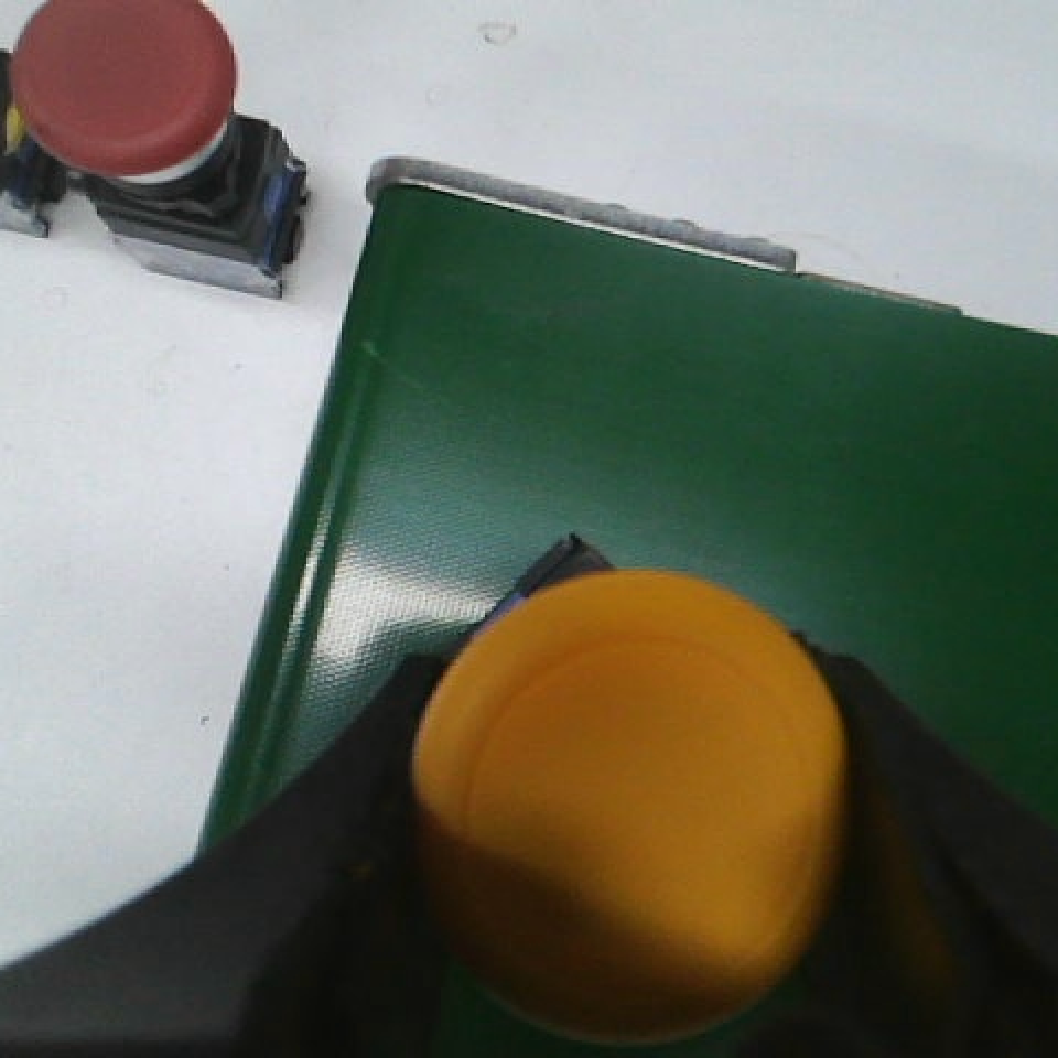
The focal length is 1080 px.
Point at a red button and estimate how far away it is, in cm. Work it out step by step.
Location: (124, 82)
Edge pixels: (14, 88), (234, 88)
Size in pixels = 234 − 14 = 220 px
Actual size ≈ 3.7 cm
Depth = focal length × actual size ÷ size in pixels = 1080 × 3.7 ÷ 220 = 18.2 cm
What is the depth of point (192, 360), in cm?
25.8
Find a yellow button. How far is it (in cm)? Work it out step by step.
Location: (633, 748)
Edge pixels: (419, 806), (845, 806)
Size in pixels = 845 − 419 = 426 px
Actual size ≈ 3.9 cm
Depth = focal length × actual size ÷ size in pixels = 1080 × 3.9 ÷ 426 = 9.9 cm
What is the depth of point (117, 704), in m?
0.244
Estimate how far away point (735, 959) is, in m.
0.095
